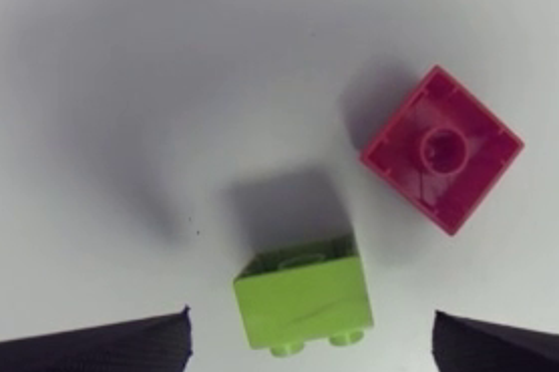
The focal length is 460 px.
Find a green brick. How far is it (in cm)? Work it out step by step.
Position in the image: (302, 282)
Edges: (240, 311), (364, 286)
Apparent size = sqrt((364 - 240)**2 + (311 - 286)**2) = 126 px
Real size ~ 3.1 cm
Depth = focal length * real size / apparent size = 460 * 3.1 / 126 = 11.3 cm
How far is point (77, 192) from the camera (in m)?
0.139
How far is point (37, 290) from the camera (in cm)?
14.4
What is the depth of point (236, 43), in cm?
13.2
